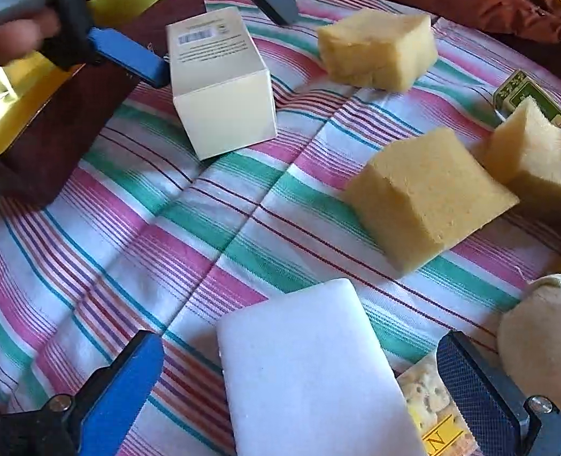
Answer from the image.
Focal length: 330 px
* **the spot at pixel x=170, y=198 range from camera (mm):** 195
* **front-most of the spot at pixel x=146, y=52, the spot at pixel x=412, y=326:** spot at pixel x=412, y=326
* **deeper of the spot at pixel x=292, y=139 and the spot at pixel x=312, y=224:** spot at pixel x=292, y=139
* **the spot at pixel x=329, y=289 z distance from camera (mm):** 124
